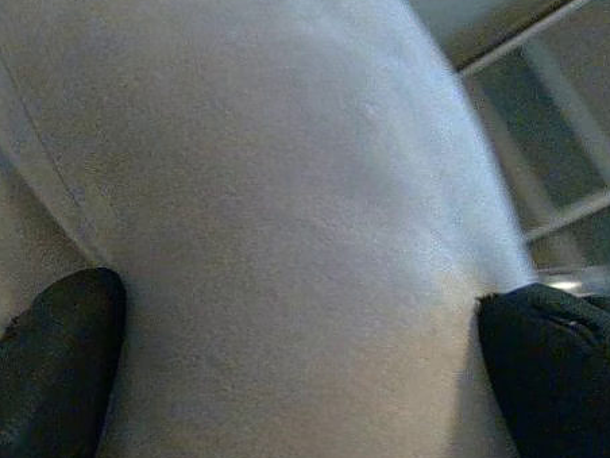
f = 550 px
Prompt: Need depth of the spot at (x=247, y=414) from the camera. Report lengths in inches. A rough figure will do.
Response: Estimated at 3 inches.

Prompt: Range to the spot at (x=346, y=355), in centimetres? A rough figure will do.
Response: It's about 8 centimetres away.

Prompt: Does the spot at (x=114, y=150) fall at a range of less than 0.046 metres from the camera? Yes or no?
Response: no

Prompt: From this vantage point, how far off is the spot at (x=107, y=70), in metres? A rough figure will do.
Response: Roughly 0.10 metres.

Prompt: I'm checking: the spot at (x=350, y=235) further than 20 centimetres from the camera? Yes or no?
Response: no

